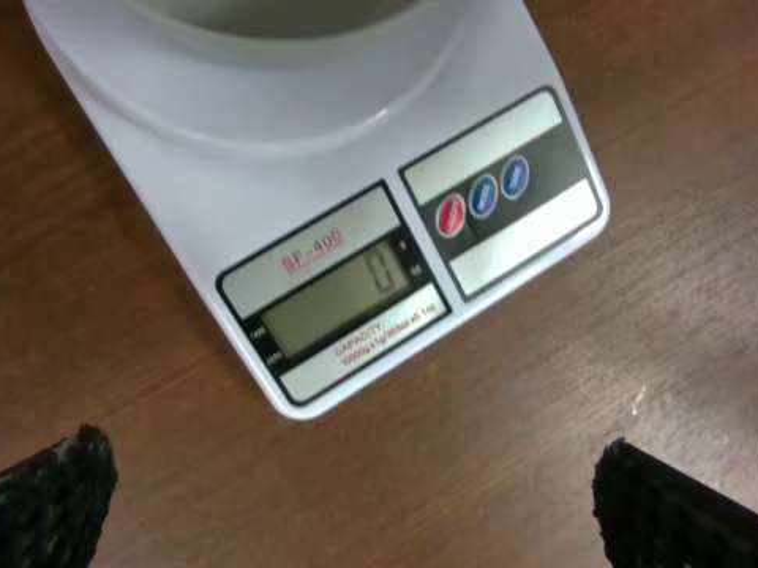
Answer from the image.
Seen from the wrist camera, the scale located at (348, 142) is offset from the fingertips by 0.5 cm left.
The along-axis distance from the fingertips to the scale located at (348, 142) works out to 10.6 cm.
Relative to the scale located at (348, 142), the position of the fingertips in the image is lower.
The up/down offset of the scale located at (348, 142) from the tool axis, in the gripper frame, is 3.9 cm up.
